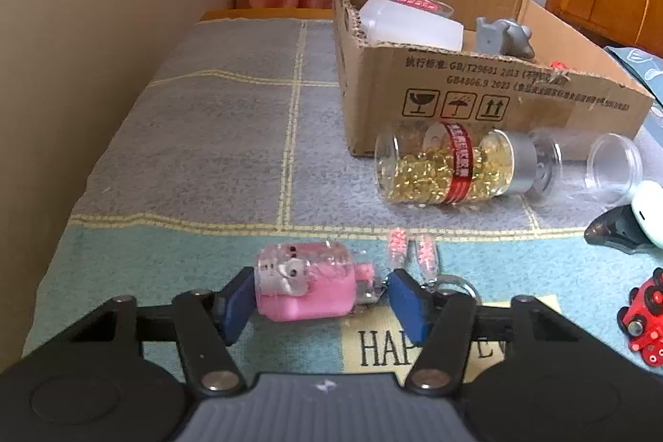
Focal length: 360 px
Work out how long the pink keychain at (301, 280) is. Roughly is fine. Answer: 5 centimetres
What distance is there between the white plastic container at (386, 21) and the red label at (458, 135)? Roughly is fine. Answer: 12 centimetres
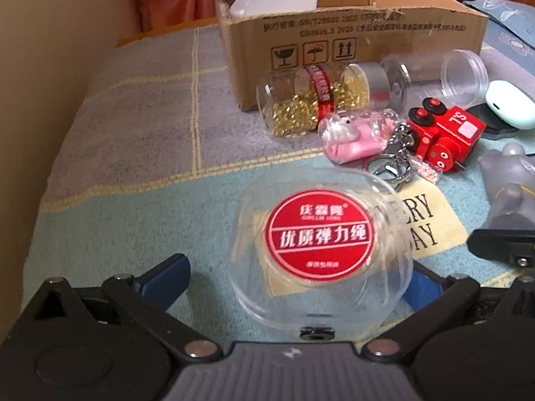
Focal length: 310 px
What distance is there between the round red label at (320, 235) and the cardboard box at (368, 16)? Roughly is fine. Answer: 18 centimetres
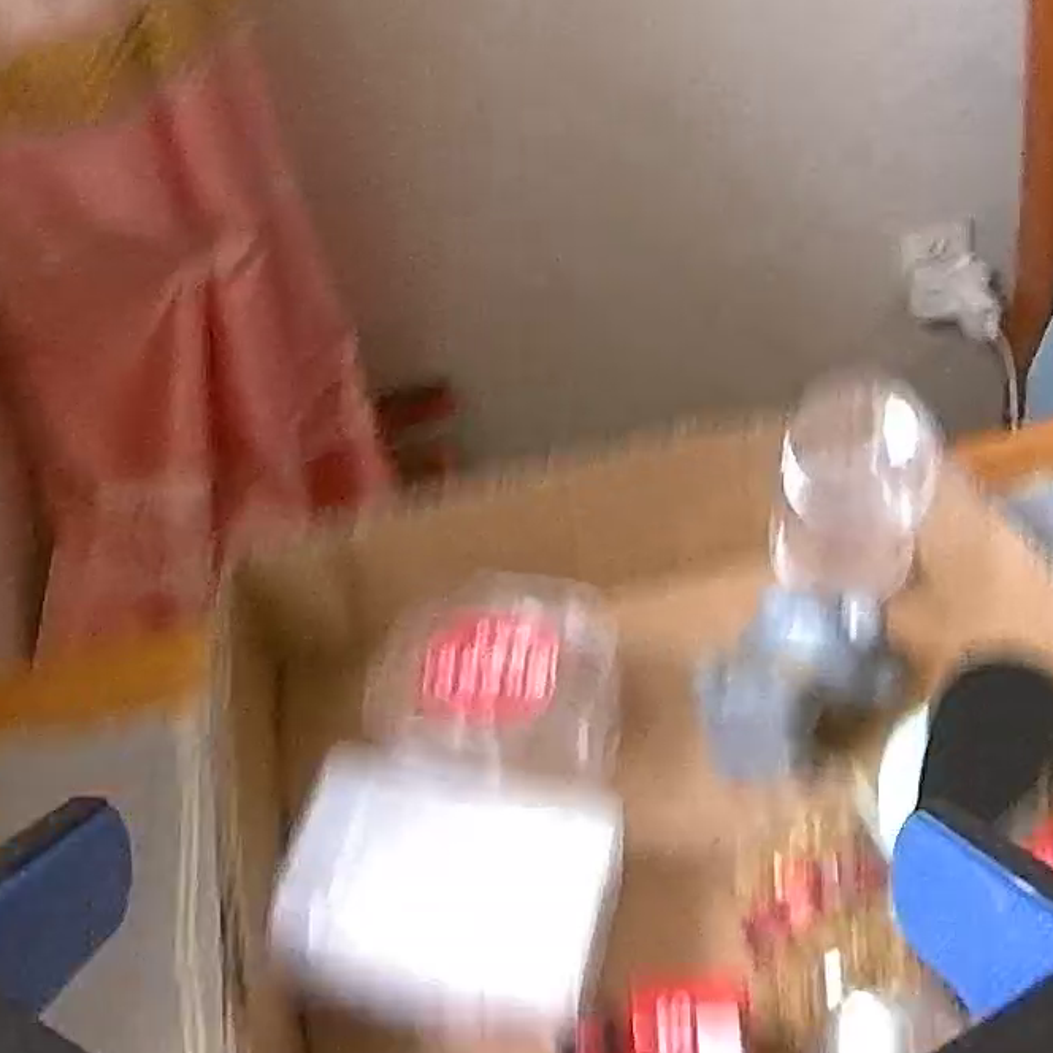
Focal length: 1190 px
What distance is there between the red label at (493, 665) and the cardboard box at (662, 528)? Roughly is fine. Answer: 10 centimetres
